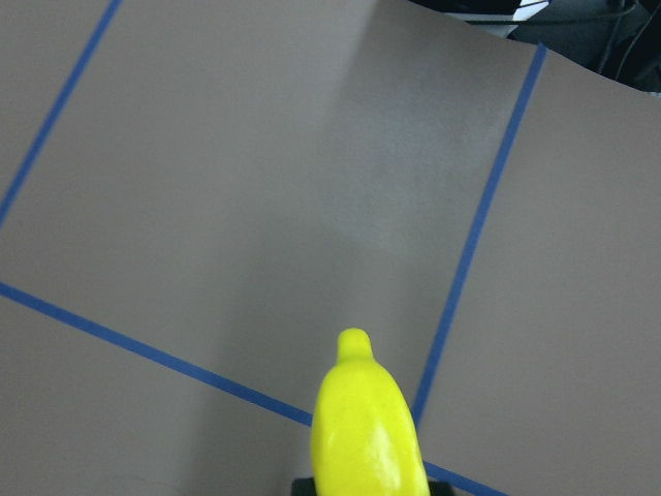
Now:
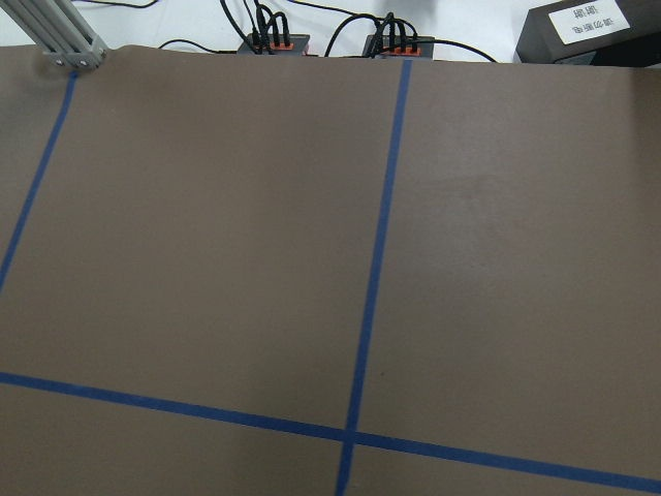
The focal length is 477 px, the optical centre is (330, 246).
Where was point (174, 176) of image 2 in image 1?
out of view
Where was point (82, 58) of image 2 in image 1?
out of view
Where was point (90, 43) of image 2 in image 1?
out of view
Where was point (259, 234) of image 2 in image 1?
out of view
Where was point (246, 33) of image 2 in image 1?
out of view
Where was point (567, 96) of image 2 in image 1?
[327, 26]
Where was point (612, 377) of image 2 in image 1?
[256, 297]
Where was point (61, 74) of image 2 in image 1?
out of view
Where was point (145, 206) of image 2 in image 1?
out of view
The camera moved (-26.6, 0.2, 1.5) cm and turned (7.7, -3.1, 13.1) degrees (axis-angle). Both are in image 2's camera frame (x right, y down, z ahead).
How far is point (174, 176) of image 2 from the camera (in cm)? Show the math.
In image 1: out of view, so can't triangulate
Depth by eye ≈ 52.4 cm
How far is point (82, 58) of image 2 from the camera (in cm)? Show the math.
In image 1: out of view, so can't triangulate
Depth by eye ≈ 56.7 cm
